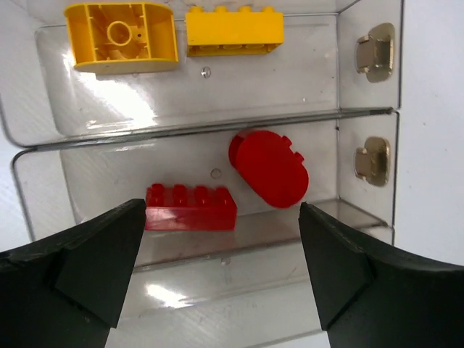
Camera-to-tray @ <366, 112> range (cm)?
18.2 cm

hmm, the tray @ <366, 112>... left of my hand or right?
right

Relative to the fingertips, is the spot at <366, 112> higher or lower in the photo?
higher

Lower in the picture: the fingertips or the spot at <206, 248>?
the spot at <206, 248>

